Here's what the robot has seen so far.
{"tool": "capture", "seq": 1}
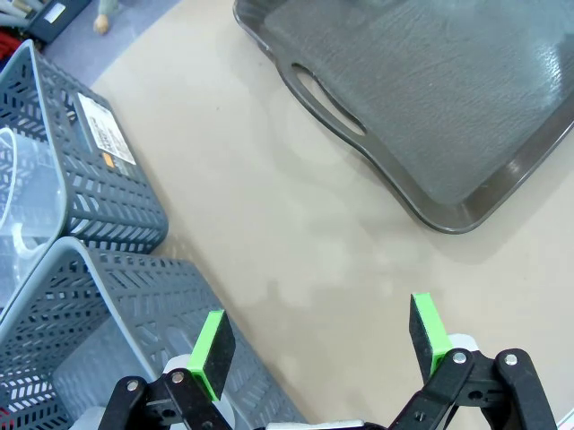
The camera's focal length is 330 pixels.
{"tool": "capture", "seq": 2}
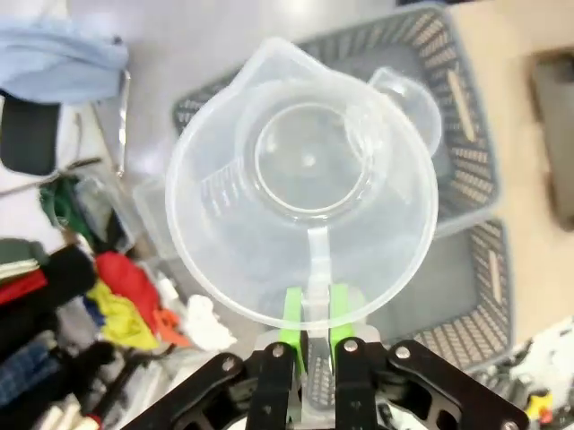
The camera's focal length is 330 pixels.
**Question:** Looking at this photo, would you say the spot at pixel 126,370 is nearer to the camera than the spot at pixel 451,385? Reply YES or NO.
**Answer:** NO

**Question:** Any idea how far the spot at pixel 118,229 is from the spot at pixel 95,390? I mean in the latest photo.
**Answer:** 1573 mm

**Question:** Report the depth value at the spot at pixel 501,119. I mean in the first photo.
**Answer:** 215 mm

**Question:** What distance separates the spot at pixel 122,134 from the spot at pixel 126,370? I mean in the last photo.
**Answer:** 1250 mm

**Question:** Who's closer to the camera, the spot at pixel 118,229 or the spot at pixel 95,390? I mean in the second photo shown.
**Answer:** The spot at pixel 118,229

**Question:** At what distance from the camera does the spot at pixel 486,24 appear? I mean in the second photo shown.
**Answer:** 340 mm

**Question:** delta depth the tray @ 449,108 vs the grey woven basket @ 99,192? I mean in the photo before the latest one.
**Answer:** 31 mm

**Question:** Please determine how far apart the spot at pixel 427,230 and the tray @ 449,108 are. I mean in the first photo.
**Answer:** 99 mm

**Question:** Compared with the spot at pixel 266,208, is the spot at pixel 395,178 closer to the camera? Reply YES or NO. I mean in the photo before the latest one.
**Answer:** YES

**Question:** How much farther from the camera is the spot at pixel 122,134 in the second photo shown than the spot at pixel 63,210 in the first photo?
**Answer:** 1229 mm

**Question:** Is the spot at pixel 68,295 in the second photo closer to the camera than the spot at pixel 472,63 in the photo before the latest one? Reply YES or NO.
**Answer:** NO

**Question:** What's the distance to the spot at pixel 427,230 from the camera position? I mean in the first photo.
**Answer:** 229 mm

